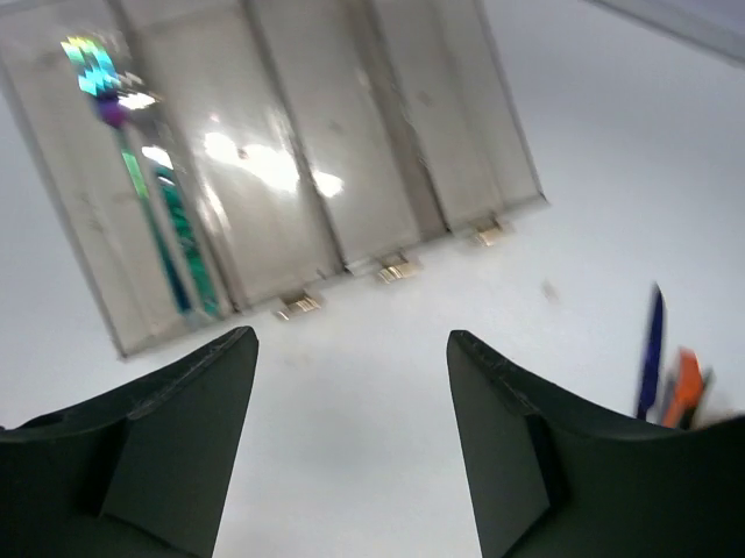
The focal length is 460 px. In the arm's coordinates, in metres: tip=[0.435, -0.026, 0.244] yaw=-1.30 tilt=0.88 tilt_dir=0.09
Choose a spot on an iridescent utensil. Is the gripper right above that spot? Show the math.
Iridescent utensil: pixel (133, 172)
Spot straight below the gripper: (305, 299)
Offset right in the picture ≈ -0.131 m
Offset up in the picture ≈ 0.098 m
Picture right, in the arm's axes = (cos(yaw), sin(yaw)) = (cos(-1.30), sin(-1.30)) = (0.267, -0.964)
Picture up, in the arm's axes = (-sin(yaw), cos(yaw)) = (0.964, 0.267)
Move = offset right × picture right + offset up × picture up = -0.131 × (0.267, -0.964) + 0.098 × (0.964, 0.267) = (0.059, 0.152) m
New position = tip + move = (0.435, -0.026) + (0.059, 0.152) = (0.494, 0.126) m
Length of the move = √(0.059² + 0.152²) = 0.163 m
Lined up (within 0.02 m)? 0.163 ≥ 0.02, so no
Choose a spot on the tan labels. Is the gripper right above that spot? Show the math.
Tan labels: pixel (395, 270)
Spot straight below the gripper: (305, 299)
Offset right in the picture ≈ 0.074 m
Offset up in the picture ≈ 0.024 m
Picture right, in the arm's axes = (cos(yaw), sin(yaw)) = (cos(-1.30), sin(-1.30)) = (0.267, -0.964)
Picture up, in the arm's axes = (-sin(yaw), cos(yaw)) = (0.964, 0.267)
Move = offset right × picture right + offset up × picture up = 0.074 × (0.267, -0.964) + 0.024 × (0.964, 0.267) = (0.043, -0.065) m
New position = tip + move = (0.435, -0.026) + (0.043, -0.065) = (0.478, -0.091) m
Length of the move = √(0.043² + (-0.065)²) = 0.078 m
Lined up (within 0.02 m)? 0.078 ≥ 0.02, so no
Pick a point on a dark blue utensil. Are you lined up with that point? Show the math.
Dark blue utensil: pixel (650, 355)
Spot straight below the gripper: (305, 299)
Offset right in the picture ≈ 0.321 m
Offset up in the picture ≈ -0.056 m
Picture right, in the arm's axes = (cos(yaw), sin(yaw)) = (cos(-1.30), sin(-1.30)) = (0.267, -0.964)
Picture up, in the arm's axes = (-sin(yaw), cos(yaw)) = (0.964, 0.267)
Move = offset right × picture right + offset up × picture up = 0.321 × (0.267, -0.964) + (-0.056) × (0.964, 0.267) = (0.032, -0.324) m
New position = tip + move = (0.435, -0.026) + (0.032, -0.324) = (0.467, -0.350) m
Length of the move = √(0.032² + (-0.324)²) = 0.326 m
Lined up (within 0.02 m)? 0.326 ≥ 0.02, so no
